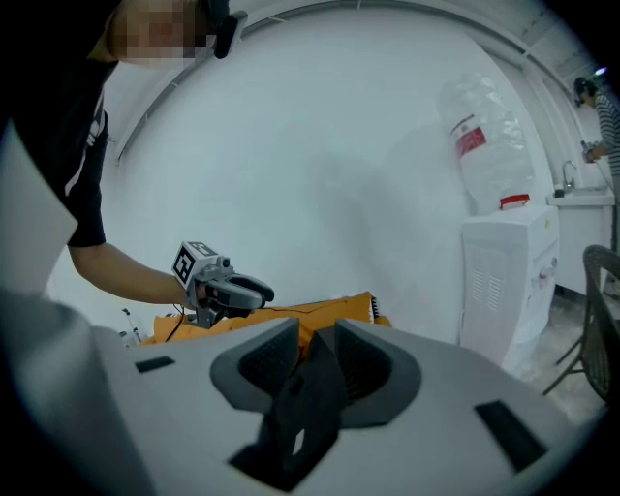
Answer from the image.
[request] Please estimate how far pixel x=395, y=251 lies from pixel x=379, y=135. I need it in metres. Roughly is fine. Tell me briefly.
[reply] approx 0.46 meters
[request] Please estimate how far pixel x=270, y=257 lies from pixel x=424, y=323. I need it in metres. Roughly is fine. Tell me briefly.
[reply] approx 0.75 meters
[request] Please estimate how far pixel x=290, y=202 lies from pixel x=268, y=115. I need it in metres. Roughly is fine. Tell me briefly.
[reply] approx 0.46 meters
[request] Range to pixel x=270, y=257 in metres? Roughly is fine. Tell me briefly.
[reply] Maybe 0.62 meters.
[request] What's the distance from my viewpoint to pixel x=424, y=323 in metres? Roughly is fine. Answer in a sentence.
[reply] The depth is 0.52 meters.
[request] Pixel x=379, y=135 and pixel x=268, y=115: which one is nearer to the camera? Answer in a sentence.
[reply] Pixel x=379, y=135 is nearer.
